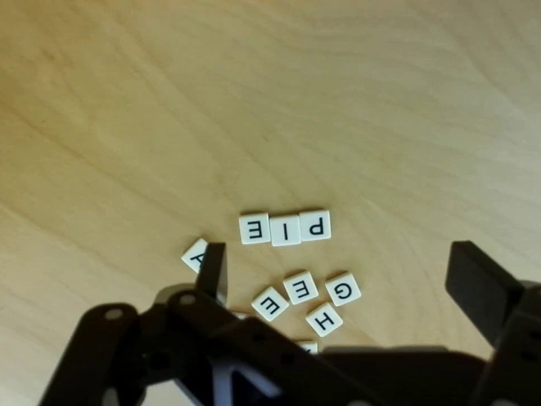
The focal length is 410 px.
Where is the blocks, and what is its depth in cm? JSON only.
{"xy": [301, 287], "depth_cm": 26.9}
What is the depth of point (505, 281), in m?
0.127
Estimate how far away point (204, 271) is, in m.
0.133
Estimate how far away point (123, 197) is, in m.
0.256
